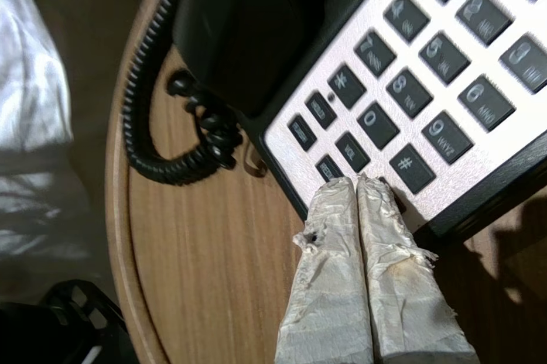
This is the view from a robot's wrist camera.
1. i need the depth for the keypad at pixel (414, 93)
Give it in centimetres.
12.4 centimetres
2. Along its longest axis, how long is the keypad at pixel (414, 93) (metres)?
0.015 metres
